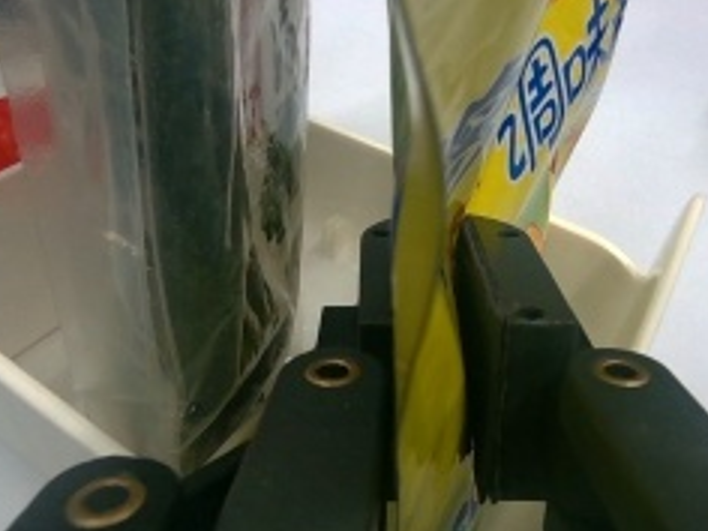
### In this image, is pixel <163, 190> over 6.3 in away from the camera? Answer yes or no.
no

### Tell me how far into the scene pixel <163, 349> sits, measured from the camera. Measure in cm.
I'd say 10.0 cm.

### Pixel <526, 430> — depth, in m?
Pixel <526, 430> sits about 0.080 m away.

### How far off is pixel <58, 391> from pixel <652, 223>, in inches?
Roughly 9.5 in in a straight line.

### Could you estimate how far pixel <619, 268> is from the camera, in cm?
It's about 18.2 cm away.

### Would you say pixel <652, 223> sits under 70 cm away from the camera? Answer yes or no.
yes

